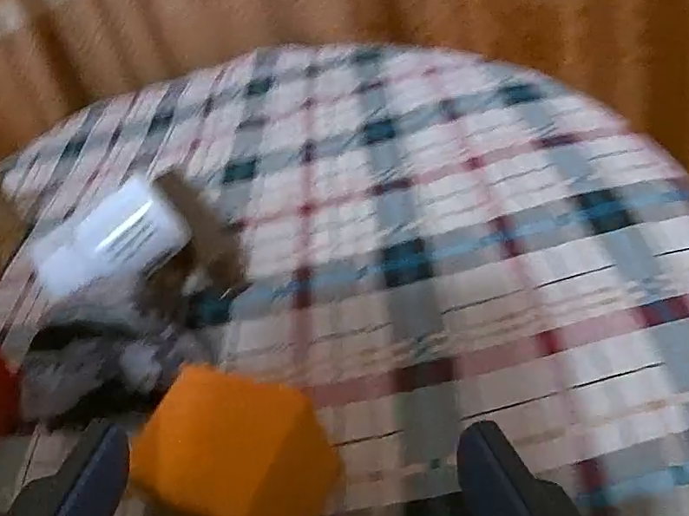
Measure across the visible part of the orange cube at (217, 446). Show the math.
Real size ≈ 5.1 cm
Edges: (153, 414), (325, 500)
Apparent size = √((325 − 153)² + (500 − 414)²) = 192 px
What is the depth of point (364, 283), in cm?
20.1
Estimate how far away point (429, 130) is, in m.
0.26
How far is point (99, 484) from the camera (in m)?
0.09
